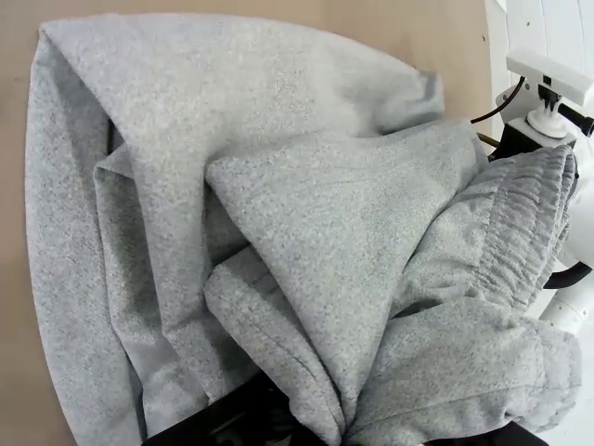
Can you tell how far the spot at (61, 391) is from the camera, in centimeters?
9.6 centimeters
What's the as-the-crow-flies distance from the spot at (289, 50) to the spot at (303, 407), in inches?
5.7 inches
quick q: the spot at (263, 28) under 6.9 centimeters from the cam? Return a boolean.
false
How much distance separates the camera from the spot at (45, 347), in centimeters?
9.1 centimeters
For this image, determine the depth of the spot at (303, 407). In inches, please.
2.9 inches
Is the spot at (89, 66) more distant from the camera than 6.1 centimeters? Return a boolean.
true
